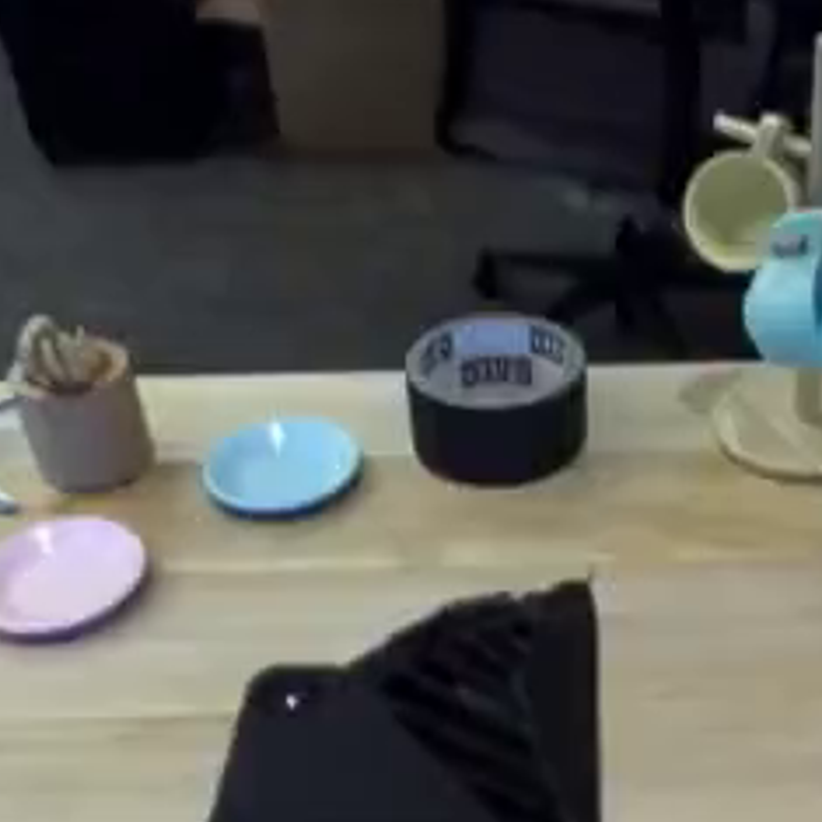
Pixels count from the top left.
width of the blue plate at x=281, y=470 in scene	8.0 centimetres
